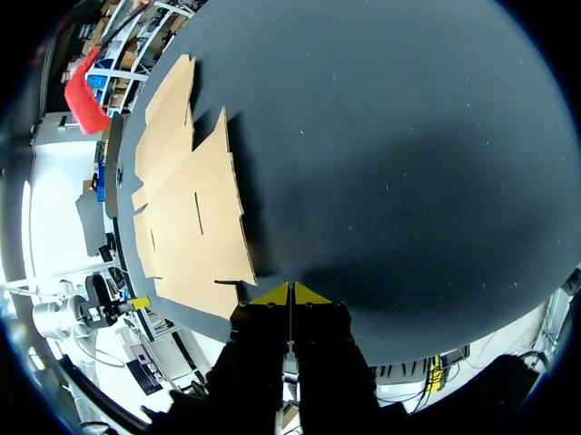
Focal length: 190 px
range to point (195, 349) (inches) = 84.0
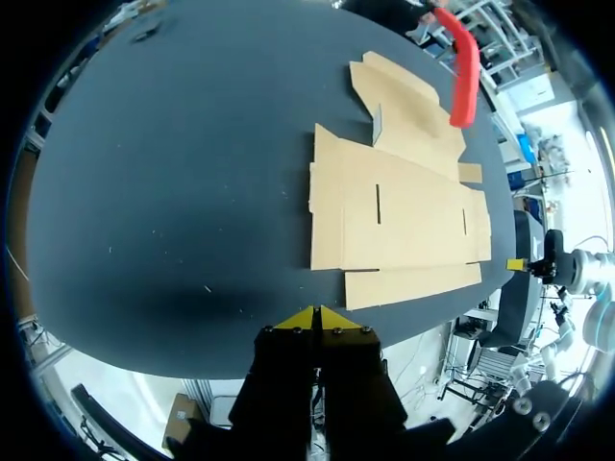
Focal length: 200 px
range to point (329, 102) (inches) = 7.8
